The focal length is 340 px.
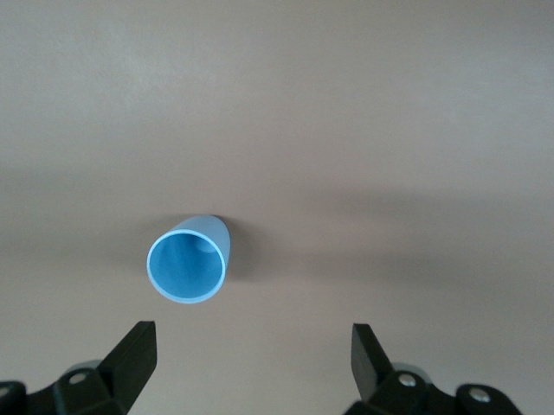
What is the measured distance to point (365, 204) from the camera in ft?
1.372

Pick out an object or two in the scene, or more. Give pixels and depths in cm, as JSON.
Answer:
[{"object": "cup", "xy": [189, 261], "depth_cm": 40.3}]

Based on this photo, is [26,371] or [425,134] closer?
[425,134]

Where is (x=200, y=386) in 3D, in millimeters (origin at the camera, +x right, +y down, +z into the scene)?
(-115, 259, 486)

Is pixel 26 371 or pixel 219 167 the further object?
pixel 26 371

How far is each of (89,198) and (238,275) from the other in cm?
21.2

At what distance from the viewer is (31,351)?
0.473 m

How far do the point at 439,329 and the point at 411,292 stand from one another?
0.072m

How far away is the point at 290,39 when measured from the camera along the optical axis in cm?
37.3

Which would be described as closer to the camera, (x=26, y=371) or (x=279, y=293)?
(x=279, y=293)

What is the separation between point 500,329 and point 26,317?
65.7 cm

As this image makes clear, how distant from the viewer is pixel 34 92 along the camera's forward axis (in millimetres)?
388

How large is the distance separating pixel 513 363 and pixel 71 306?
625 mm

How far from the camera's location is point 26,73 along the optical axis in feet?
1.259

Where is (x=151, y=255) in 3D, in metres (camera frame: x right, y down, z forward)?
(-0.128, 0.047, 0.336)

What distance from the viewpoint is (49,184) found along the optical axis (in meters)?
0.415

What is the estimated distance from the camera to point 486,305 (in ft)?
1.478

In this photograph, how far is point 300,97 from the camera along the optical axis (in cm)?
38.8
